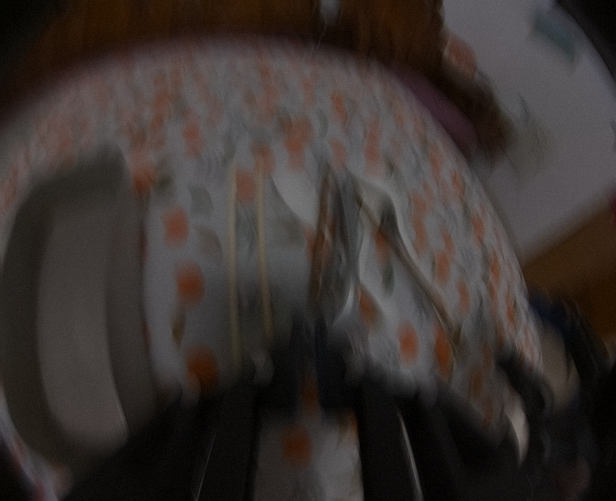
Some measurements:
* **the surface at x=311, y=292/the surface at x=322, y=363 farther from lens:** The surface at x=311, y=292.
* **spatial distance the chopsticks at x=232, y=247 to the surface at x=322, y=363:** 11.5 cm.
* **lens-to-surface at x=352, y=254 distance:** 18.3 cm.
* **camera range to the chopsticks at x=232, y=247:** 16.8 cm.
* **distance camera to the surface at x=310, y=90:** 30.4 cm.
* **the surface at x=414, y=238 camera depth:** 22.5 cm.
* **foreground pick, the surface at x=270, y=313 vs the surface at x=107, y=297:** The surface at x=107, y=297.
